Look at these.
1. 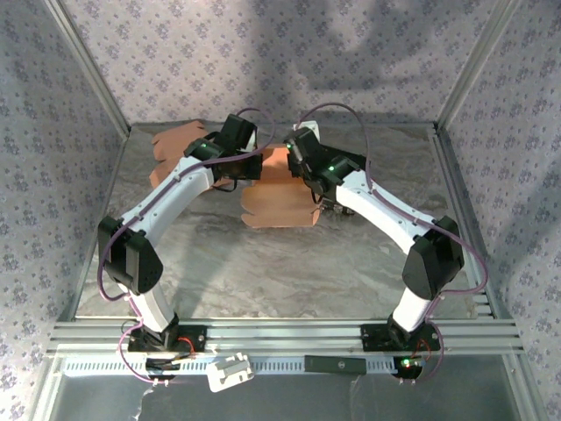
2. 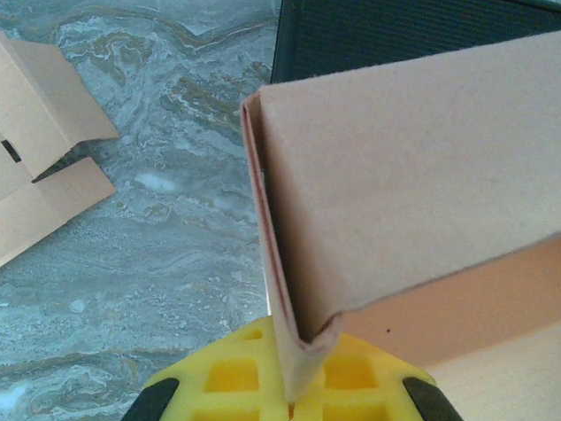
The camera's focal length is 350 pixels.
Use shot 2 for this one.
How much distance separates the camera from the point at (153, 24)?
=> about 31.1 cm
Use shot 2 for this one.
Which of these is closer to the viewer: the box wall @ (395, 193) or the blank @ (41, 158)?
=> the box wall
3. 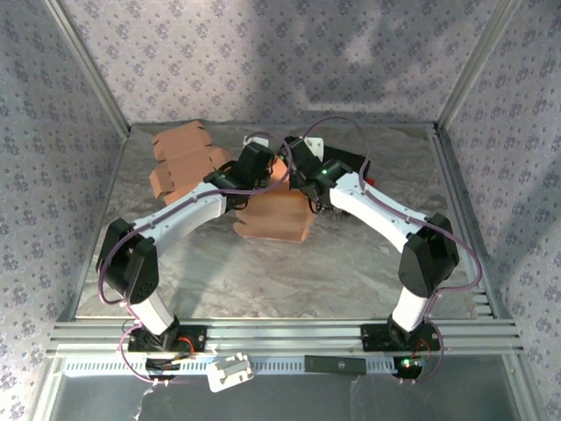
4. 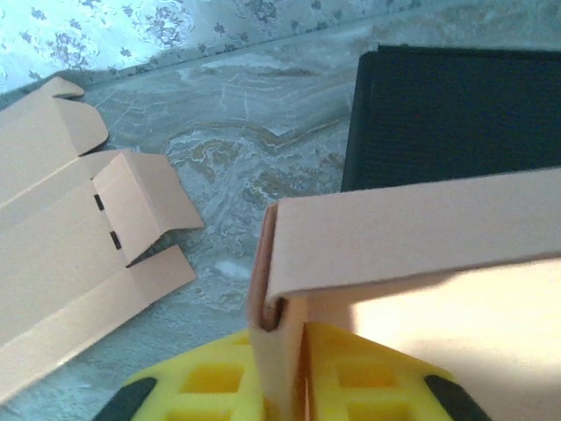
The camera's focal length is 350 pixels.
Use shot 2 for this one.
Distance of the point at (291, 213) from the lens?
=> about 6.1 cm
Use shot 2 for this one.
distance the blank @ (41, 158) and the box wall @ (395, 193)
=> about 28.3 cm
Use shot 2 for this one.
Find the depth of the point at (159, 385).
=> about 6.1 cm
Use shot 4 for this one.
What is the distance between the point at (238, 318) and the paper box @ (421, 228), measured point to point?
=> about 24.0 cm
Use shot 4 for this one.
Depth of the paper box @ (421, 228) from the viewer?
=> about 6.1 cm
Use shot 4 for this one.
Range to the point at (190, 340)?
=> about 27.7 cm
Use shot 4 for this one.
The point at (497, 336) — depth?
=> about 10.7 cm
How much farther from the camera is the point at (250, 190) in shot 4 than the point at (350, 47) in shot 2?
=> 6.6 cm
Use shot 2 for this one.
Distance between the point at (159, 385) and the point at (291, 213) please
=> about 3.8 cm
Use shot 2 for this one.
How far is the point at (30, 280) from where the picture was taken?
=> about 26.9 cm
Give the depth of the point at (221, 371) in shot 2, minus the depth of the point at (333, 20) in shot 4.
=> -35.0 cm
